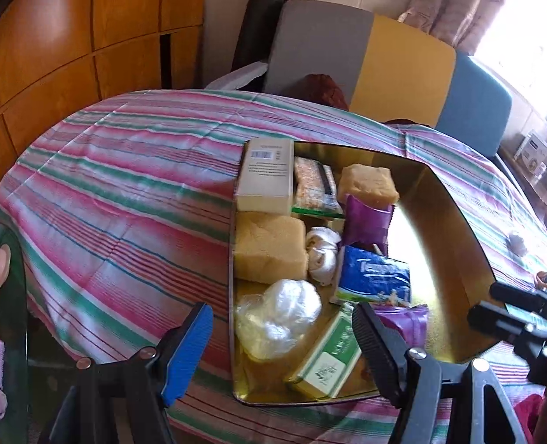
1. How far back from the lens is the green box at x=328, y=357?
13.9 centimetres
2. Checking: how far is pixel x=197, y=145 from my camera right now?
35.1 centimetres
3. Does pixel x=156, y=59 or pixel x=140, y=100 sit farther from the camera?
pixel x=156, y=59
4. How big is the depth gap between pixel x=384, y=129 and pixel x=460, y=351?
29.2 centimetres
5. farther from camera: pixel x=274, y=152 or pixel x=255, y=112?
pixel x=255, y=112
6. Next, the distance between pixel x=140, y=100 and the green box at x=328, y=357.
65.9 centimetres
